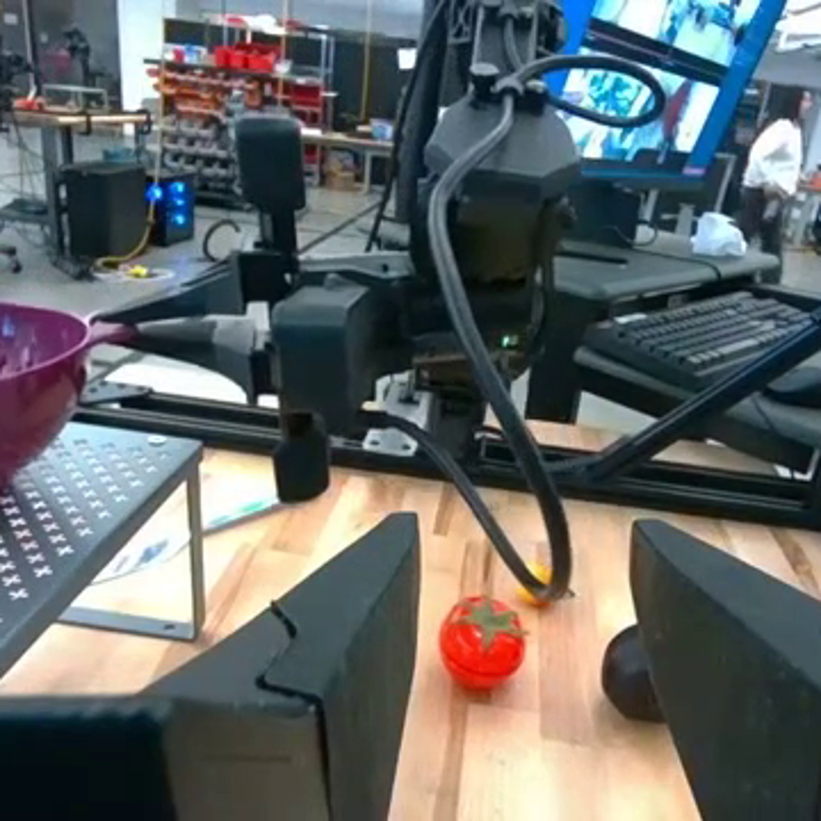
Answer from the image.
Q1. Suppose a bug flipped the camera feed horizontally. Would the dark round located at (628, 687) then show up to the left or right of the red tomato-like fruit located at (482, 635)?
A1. left

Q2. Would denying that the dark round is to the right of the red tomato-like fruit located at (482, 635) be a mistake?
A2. yes

